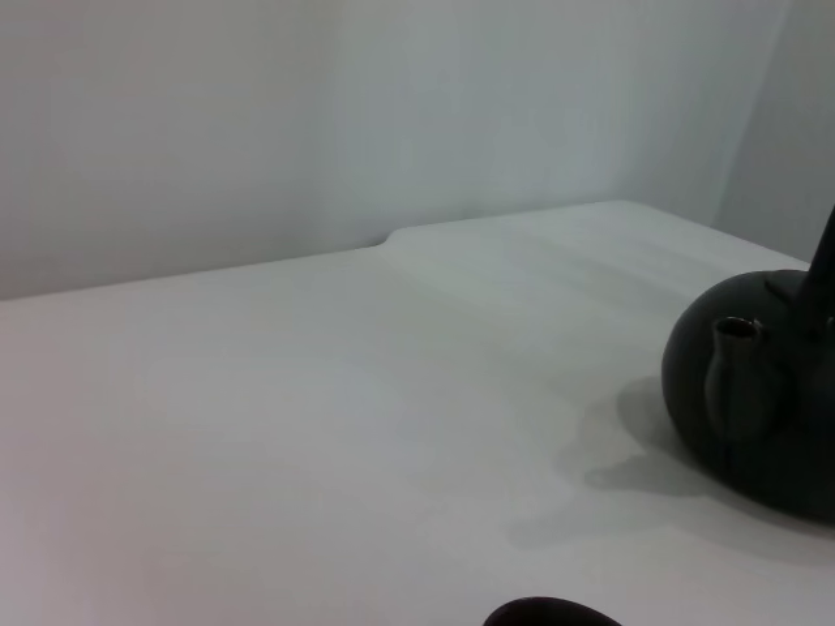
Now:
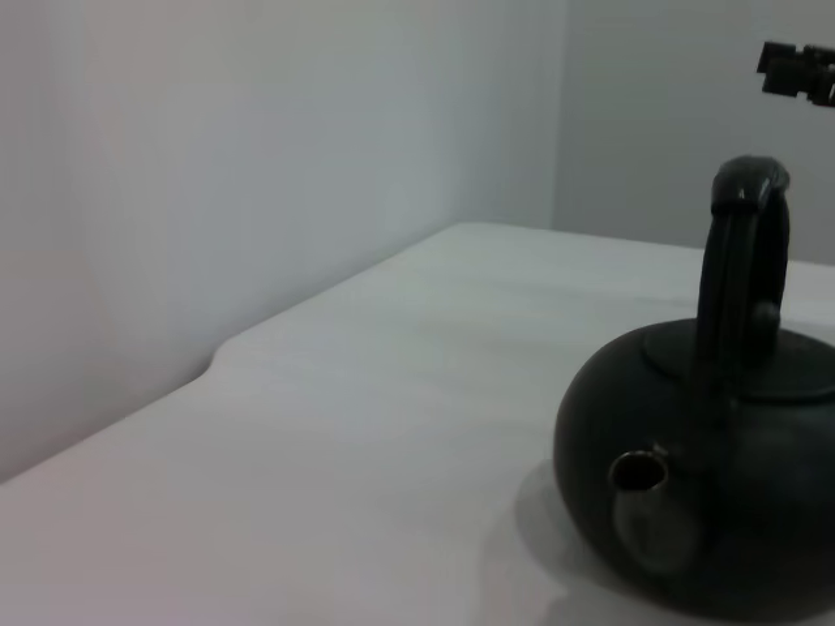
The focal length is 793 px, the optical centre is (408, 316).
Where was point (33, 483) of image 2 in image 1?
[243, 281]
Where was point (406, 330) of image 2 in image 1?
[552, 263]
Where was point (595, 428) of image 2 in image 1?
[708, 327]
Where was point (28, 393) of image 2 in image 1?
[253, 215]
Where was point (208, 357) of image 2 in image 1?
[382, 236]
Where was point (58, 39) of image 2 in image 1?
out of view
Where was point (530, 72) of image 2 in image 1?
[724, 76]
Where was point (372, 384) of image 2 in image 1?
[515, 290]
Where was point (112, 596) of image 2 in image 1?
[298, 360]
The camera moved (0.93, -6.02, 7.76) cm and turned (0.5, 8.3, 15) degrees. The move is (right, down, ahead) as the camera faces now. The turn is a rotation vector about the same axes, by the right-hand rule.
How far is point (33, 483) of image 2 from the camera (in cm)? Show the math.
Match in image 1: (243, 281)
Lens distortion: small
With the camera's turn undone = (243, 281) rotated by (-0.5, -8.3, -15) degrees = (117, 348)
Shift in y = 348 - 483 = -135 px
Pixels from centre = 348 - 316 = 32 px
Depth = (focal length * move down - pixels from centre * move ahead) / shift = (793 * (-6.02) - 32 * 7.76) / (-135) = (-4773.86 - 248.32) / (-135) = -5022.18 / (-135) = 37.2 cm
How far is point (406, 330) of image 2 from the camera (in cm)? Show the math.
Match in image 1: (552, 263)
Lens distortion: small
With the camera's turn undone = (552, 263) rotated by (-0.5, -8.3, -15) degrees = (419, 250)
Shift in y = 250 - 330 = -80 px
Pixels from centre = 250 - 316 = -66 px
Depth = (focal length * move down - pixels from centre * move ahead) / shift = (793 * (-6.02) - (-66) * 7.76) / (-80) = (-4773.86 - (-512.16)) / (-80) = -4261.7 / (-80) = 53.3 cm
